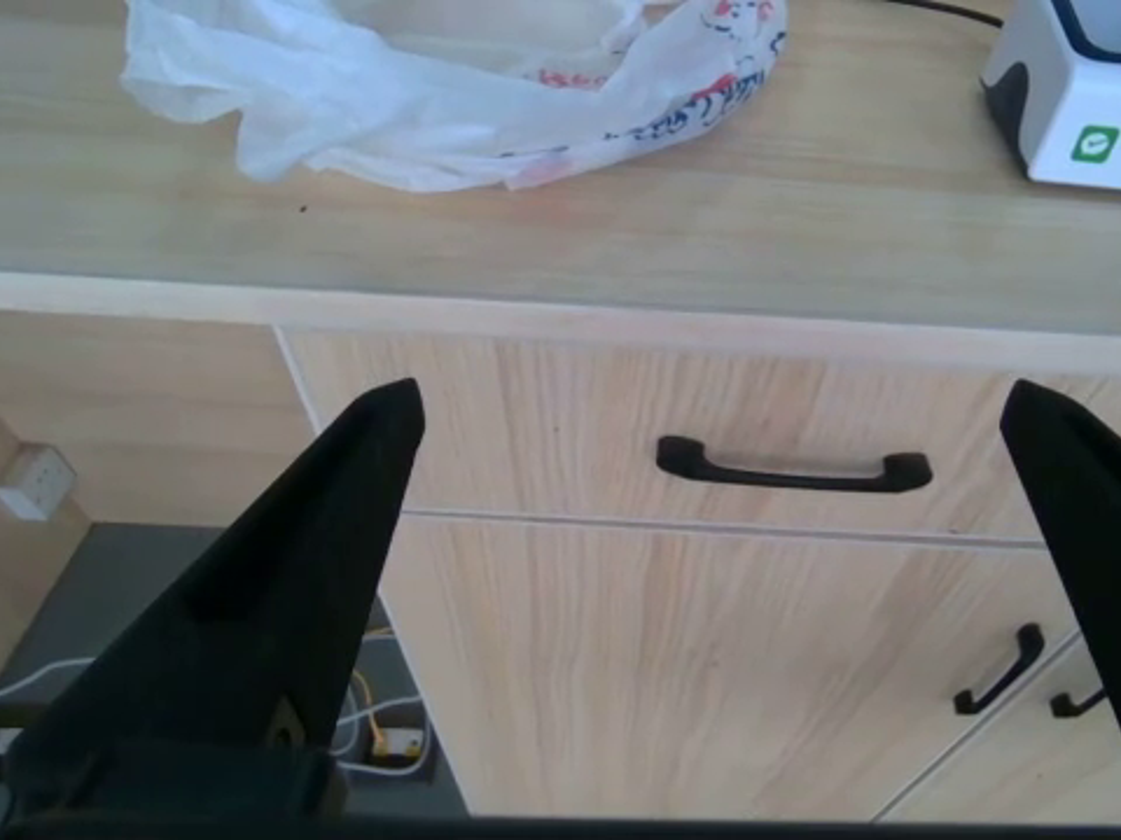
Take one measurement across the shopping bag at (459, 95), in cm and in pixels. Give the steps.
True span ≈ 26.7 cm
Edge pixels: (131, 95), (753, 95)
Apparent span = 753 − 131 = 622 px
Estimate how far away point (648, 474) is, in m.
0.375
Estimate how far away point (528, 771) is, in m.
0.717
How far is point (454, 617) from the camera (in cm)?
49.0
